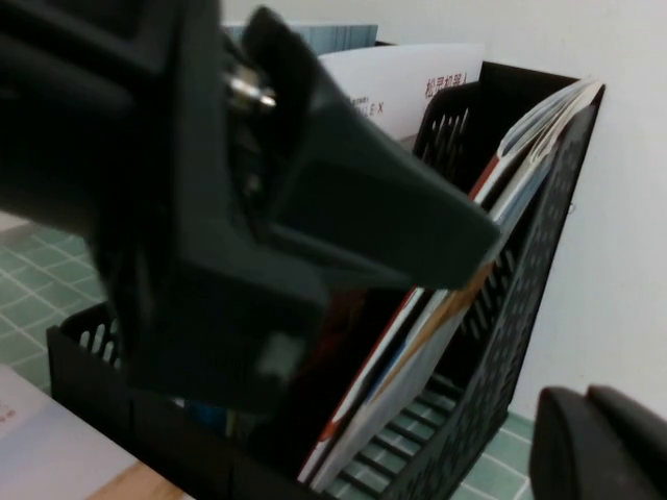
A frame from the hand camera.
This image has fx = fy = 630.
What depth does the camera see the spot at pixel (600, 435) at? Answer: around 9.3 cm
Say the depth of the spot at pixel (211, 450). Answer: around 38.3 cm
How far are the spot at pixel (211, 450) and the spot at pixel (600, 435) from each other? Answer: around 32.3 cm
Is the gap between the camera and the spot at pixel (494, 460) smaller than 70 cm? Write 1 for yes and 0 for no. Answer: 1
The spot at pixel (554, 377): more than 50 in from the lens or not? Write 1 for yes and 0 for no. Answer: 0
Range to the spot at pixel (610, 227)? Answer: around 46.2 cm
